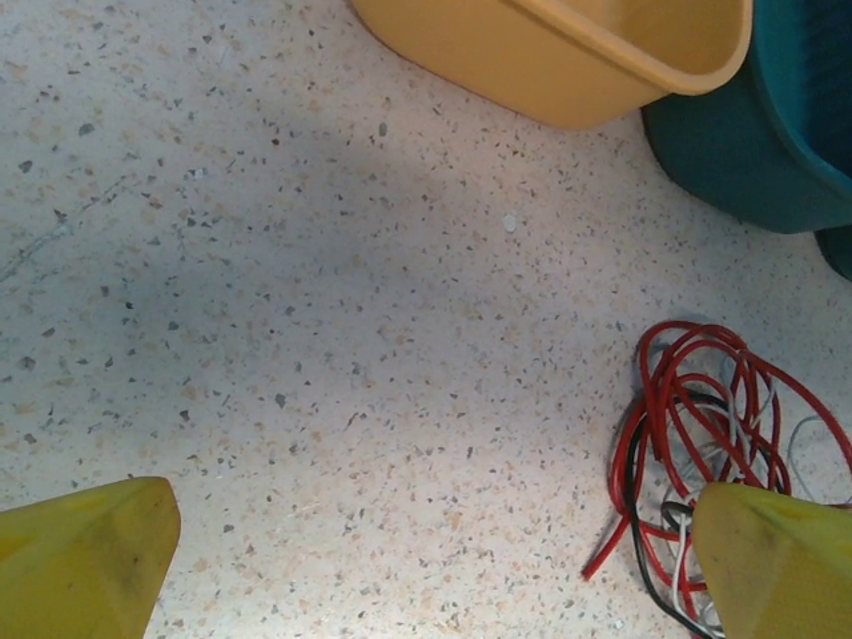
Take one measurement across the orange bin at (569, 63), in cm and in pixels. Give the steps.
Physical span ≈ 12.0 cm
Edges: (420, 63), (740, 63)
Span in pixels = 740 − 420 = 320 px
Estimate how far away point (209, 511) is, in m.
0.15
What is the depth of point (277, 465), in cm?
16.1
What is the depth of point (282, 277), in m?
0.17
